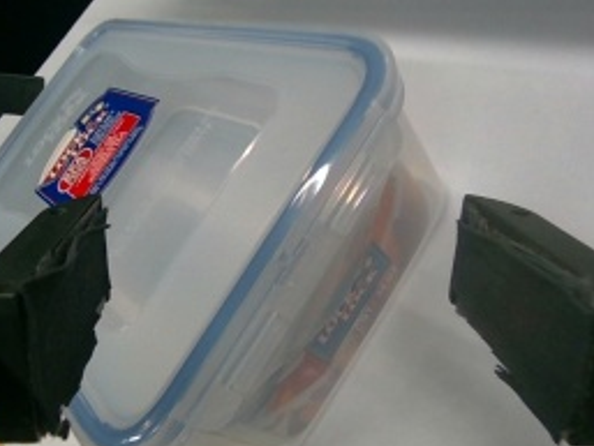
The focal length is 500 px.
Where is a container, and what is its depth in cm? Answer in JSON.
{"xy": [225, 125], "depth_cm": 14.8}
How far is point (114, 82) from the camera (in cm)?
20.8
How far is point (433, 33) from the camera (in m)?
0.21
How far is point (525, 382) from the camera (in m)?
0.08
